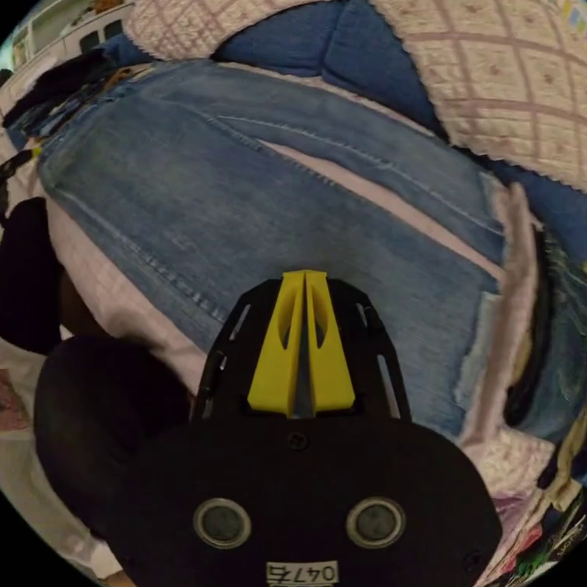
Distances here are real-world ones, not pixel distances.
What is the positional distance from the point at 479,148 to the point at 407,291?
0.415 metres

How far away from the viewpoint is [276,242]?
237mm

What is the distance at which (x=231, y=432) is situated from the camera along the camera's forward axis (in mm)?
50

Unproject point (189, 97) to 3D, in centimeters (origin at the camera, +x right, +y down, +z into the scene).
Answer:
(-23.8, -41.0, 31.5)

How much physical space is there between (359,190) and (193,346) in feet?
0.922

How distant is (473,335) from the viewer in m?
0.224

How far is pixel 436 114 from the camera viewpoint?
0.962 feet

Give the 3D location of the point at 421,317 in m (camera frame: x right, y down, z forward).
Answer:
(0.150, 0.030, 0.226)

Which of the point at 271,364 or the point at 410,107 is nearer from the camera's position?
the point at 271,364

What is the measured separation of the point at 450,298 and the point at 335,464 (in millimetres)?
274

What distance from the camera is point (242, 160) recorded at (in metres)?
0.268

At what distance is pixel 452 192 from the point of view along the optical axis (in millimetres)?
292

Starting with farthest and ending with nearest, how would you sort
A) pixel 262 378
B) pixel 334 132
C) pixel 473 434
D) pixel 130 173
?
pixel 334 132, pixel 130 173, pixel 473 434, pixel 262 378

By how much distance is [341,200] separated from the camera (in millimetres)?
260

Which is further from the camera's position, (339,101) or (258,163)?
(339,101)

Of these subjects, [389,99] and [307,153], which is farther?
[389,99]

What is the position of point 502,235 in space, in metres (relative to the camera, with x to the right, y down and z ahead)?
(0.376, -0.096, 0.265)

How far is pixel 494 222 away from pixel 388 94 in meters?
0.363

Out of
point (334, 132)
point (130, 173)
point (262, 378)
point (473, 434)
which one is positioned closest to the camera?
point (262, 378)

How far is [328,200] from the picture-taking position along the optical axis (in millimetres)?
259

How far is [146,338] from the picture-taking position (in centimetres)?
20.8

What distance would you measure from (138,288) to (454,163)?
59.2 cm
